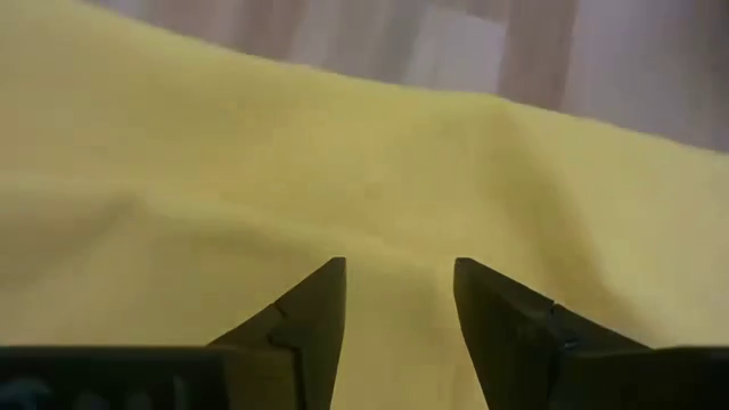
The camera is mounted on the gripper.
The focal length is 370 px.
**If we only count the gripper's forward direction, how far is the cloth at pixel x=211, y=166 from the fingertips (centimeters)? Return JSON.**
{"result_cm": 4.9}

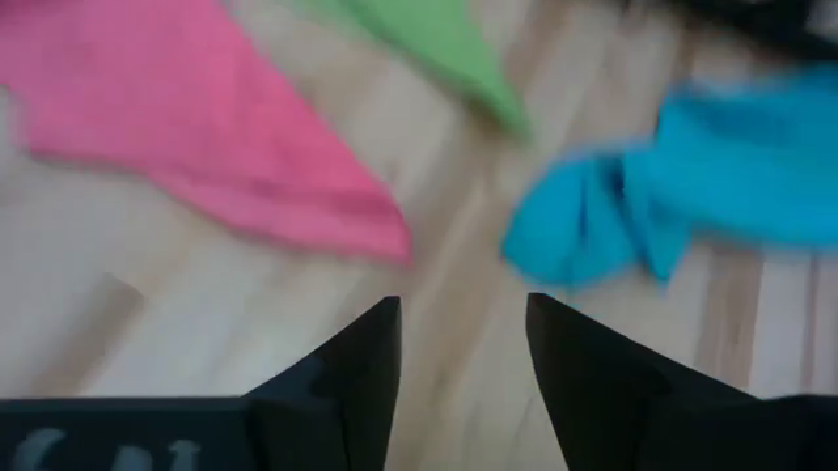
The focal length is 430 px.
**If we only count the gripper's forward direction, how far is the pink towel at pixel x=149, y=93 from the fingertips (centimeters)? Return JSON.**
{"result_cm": 21.4}

